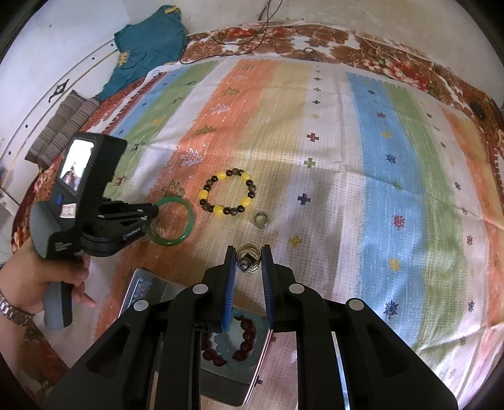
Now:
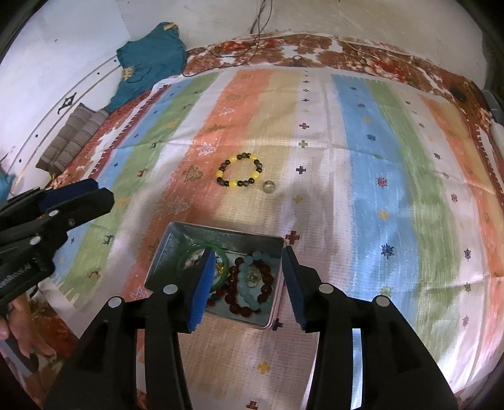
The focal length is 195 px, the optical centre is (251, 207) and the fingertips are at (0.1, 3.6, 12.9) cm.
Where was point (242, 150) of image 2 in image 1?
[233, 164]
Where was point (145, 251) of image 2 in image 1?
[118, 281]
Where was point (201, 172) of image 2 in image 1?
[183, 189]
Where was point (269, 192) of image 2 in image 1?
[261, 227]
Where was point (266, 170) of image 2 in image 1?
[260, 196]
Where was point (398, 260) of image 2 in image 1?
[400, 320]
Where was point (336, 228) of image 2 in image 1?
[338, 285]
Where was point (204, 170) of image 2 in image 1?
[187, 187]
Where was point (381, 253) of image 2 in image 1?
[383, 312]
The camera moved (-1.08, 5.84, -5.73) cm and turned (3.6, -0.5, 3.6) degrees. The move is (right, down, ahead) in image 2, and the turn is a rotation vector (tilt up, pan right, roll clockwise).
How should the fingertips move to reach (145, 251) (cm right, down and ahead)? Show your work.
Match in image 1: (118, 281)
Lens distortion: too large to triangulate
Depth by eye: about 24.8 cm
Right of the camera: about -15.6 cm
Down from the camera: about 6.5 cm
From the fingertips = (right, down, depth) - fingertips = (-15.6, 6.5, 24.8) - (0.1, 3.6, 12.9) = (-15.7, 2.9, 11.9) cm
Would closing now pinch that exact spot? no
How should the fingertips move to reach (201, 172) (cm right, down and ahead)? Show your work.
Match in image 1: (183, 189)
Lens distortion: small
Without the rotation = (183, 189) rotated by (-3.6, 0.5, -3.6) degrees = (185, 206)
Parallax in y = 206 - 172 = 34 px
Pixels from centre = 206 - 207 = -1 px
Depth = (focal length * move down - pixels from centre * move ahead) / parallax = (195 * 5.84 - (-1) * (-5.73)) / 34 = (1138.8 - 5.73) / 34 = 1133.07 / 34 = 33.3 cm
Right of the camera: about -8.9 cm
Down from the camera: about -6.2 cm
From the fingertips = (right, down, depth) - fingertips = (-8.9, -6.2, 33.3) - (0.1, 3.6, 12.9) = (-9.0, -9.8, 20.4) cm
Would closing now pinch that exact spot? no
